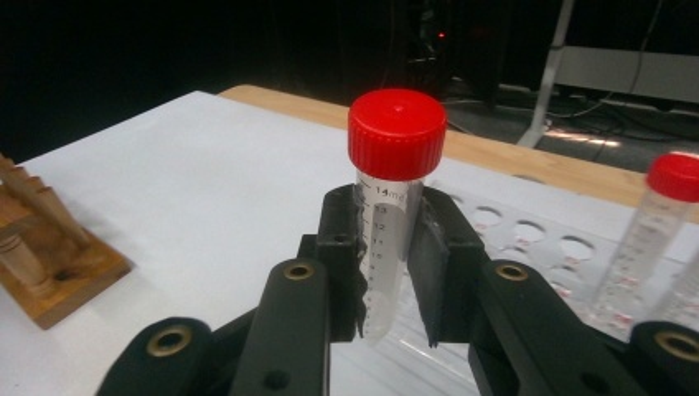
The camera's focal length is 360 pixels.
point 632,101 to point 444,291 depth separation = 165 centimetres.
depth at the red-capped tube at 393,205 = 7 centimetres.
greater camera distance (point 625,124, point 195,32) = Point 625,124.
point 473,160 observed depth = 42 centimetres.
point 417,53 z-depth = 178 centimetres.
